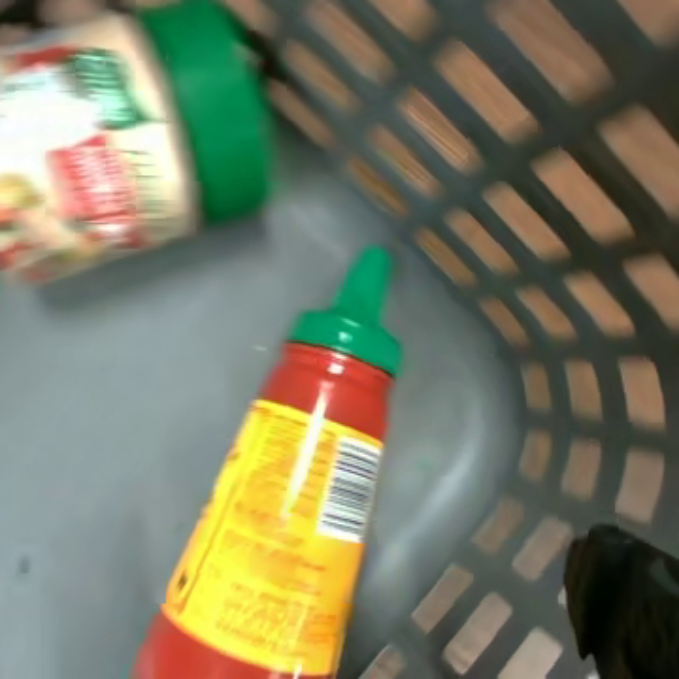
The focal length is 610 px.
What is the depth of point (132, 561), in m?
0.212
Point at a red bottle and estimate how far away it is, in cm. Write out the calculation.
Location: (283, 519)
Edge pixels: (231, 452), (369, 512)
Size in pixels = sqrt((369 - 231)^2 + (512 - 452)^2) = 150 px
Real size ≈ 4.6 cm
Distance from the camera = focal length * real size / size in pixels = 610 * 4.6 / 150 = 18.7 cm
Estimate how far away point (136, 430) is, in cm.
21.3
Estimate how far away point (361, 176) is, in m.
0.207
